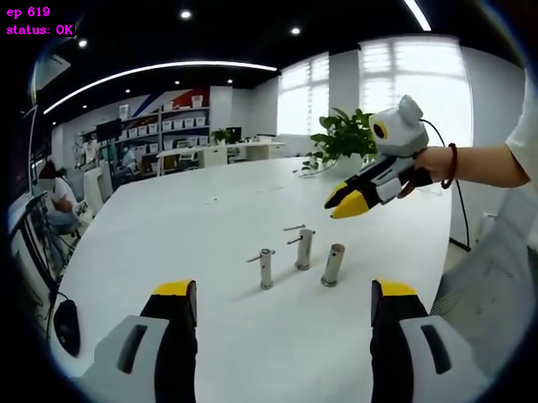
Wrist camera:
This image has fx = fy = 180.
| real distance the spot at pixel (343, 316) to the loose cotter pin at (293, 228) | 23cm. |
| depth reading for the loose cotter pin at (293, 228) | 39cm. |
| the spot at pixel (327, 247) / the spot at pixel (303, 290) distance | 12cm. |
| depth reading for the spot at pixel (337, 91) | 254cm. |
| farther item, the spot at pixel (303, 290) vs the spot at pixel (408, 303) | The spot at pixel (303, 290). |
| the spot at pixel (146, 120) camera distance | 358cm. |
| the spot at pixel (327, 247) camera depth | 33cm. |
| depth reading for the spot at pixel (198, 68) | 351cm. |
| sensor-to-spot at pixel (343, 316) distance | 18cm. |
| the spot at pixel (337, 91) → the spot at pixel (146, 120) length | 493cm. |
